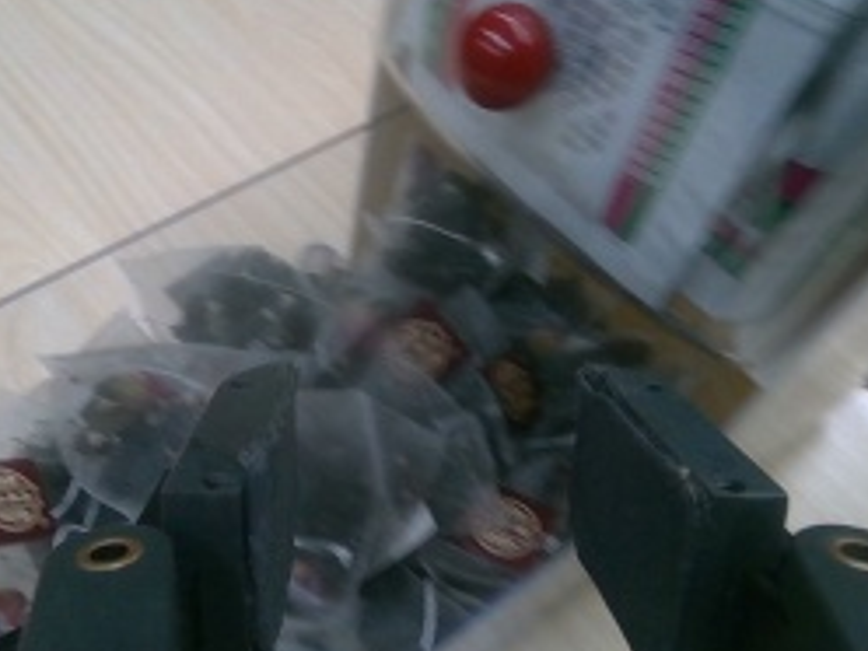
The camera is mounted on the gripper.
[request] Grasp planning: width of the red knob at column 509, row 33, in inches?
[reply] roughly 0.6 inches
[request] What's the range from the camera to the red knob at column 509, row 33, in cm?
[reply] roughly 12.4 centimetres
